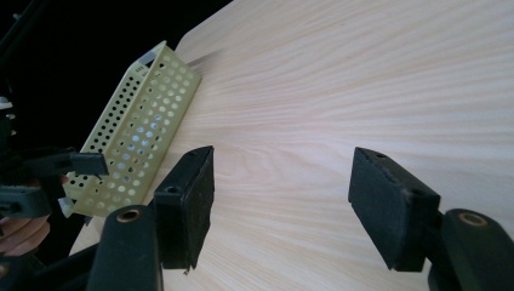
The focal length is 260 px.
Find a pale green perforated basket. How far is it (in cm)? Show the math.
Pixel: (132, 132)
Edges: (90, 215), (175, 54)
Size in pixels = √((175 - 90)² + (215 - 54)²) = 182 px
Physical size ≈ 27.1 cm
Depth = focal length × physical size / size in pixels = 260 × 27.1 / 182 = 38.7 cm
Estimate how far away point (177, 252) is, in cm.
7.1
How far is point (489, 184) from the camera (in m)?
0.126
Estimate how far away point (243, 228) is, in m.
0.230
